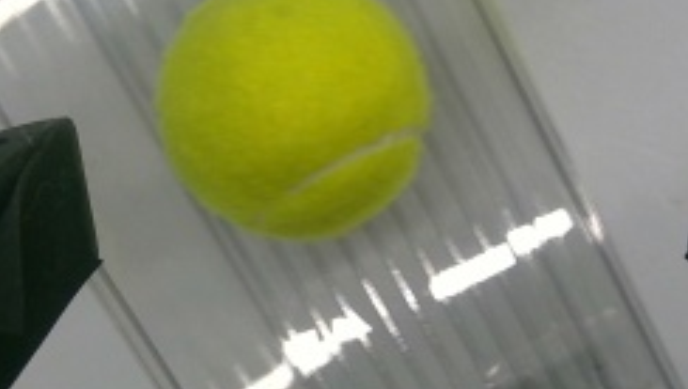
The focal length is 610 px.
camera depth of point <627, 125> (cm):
19.1
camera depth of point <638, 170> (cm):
19.4
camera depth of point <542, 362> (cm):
20.7
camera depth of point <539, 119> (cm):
19.1
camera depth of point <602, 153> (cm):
19.3
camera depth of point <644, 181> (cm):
19.5
